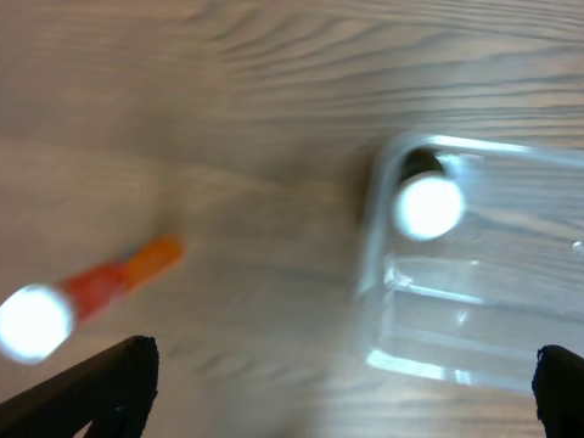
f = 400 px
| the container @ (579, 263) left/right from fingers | 17.8cm right |
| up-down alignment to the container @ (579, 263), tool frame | 8.8cm down |
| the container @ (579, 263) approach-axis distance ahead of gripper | 18.3cm |
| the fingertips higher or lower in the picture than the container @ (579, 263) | lower |
